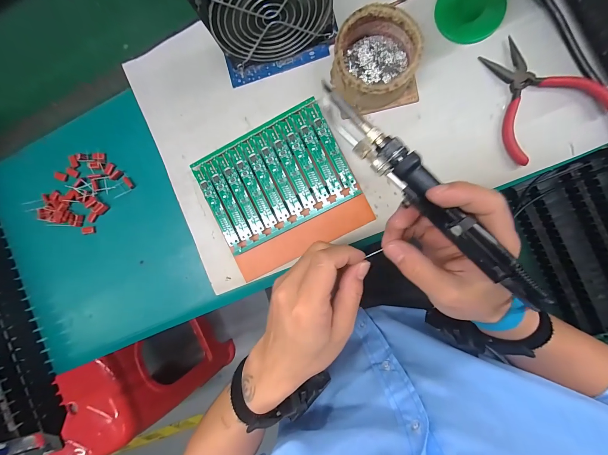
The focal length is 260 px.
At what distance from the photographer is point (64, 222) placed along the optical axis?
342mm

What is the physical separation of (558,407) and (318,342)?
21.5 cm

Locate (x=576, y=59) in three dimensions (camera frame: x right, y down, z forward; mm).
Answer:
(276, -170, 265)

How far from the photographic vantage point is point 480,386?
257 mm

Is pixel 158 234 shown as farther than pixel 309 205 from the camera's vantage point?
Yes

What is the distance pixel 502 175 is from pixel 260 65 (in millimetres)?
303

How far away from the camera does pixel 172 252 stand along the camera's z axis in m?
0.369

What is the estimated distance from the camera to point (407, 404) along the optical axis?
0.278 meters

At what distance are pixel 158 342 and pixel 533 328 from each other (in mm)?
1226

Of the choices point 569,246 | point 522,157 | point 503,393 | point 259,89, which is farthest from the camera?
point 569,246

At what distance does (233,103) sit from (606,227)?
2.305 feet

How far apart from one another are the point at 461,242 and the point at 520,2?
287 millimetres

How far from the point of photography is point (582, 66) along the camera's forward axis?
0.263m

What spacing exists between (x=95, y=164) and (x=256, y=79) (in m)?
0.234

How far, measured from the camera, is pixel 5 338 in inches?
13.04

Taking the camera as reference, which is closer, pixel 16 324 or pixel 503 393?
pixel 503 393

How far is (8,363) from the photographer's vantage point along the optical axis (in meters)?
0.331

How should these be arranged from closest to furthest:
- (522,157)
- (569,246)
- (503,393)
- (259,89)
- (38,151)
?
(503,393)
(522,157)
(259,89)
(38,151)
(569,246)

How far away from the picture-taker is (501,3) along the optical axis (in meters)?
0.270

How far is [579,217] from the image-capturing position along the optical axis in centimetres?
50.9

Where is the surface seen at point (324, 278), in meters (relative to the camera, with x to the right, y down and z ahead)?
(0.015, 0.038, 0.197)

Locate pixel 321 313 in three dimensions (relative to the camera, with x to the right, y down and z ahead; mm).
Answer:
(13, 65, 199)
